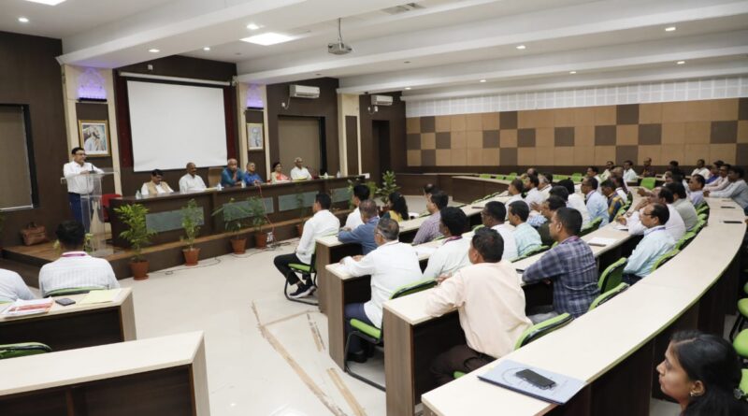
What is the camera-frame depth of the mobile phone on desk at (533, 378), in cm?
187.6
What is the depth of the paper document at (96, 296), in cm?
318.6
